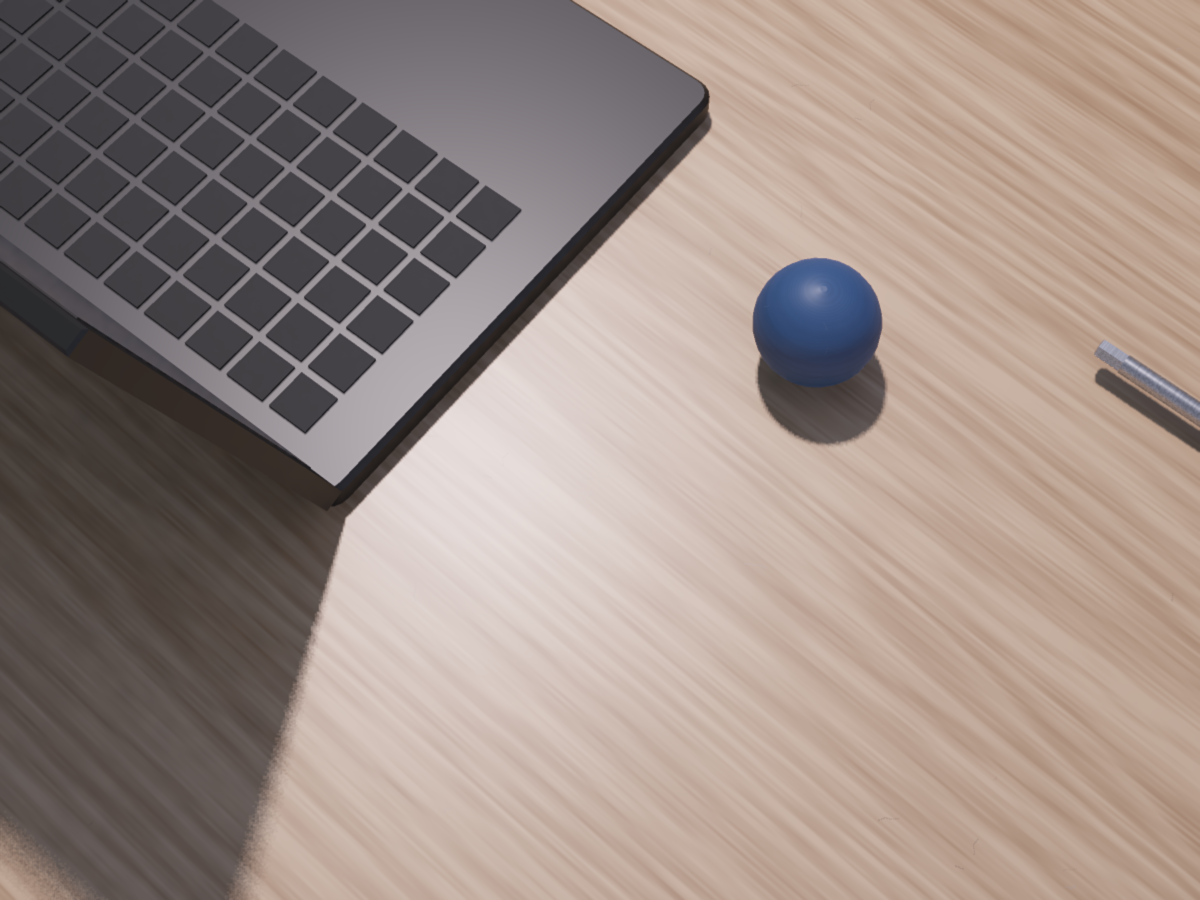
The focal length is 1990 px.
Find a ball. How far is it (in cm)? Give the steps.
Location: (817, 322)
Endpoints: (752, 323), (881, 323)
Size in the image = 881 − 752 = 129 px
Real size ≈ 4.2 cm
Distance from the camera = focal length × real size ÷ size in the image = 1990 × 4.2 ÷ 129 = 64.8 cm
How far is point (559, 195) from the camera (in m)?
0.692
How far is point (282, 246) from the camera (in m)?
0.682
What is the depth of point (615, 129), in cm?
70.5
